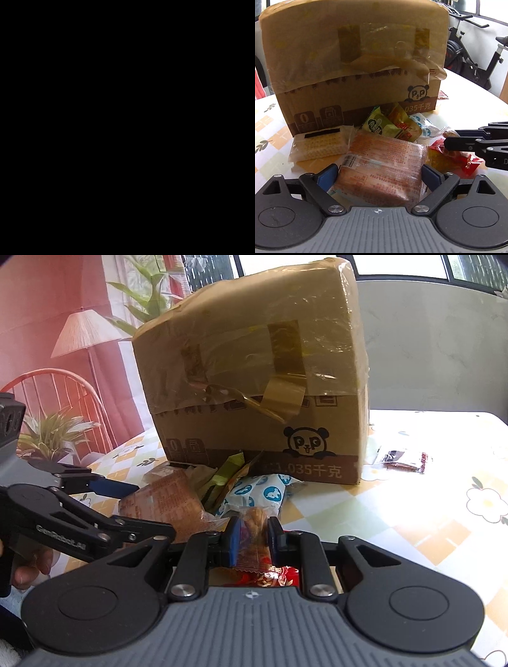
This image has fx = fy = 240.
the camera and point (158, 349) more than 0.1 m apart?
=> yes
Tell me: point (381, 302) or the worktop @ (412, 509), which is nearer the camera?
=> Pretty sure it's the worktop @ (412, 509).
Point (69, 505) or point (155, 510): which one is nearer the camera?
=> Point (69, 505) sits closer.
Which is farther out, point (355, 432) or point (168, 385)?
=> Looks like point (168, 385).
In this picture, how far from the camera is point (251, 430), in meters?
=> Close to 0.258 m.
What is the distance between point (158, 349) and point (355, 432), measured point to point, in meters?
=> ~0.249 m
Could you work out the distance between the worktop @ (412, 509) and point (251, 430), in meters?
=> approx 0.186 m
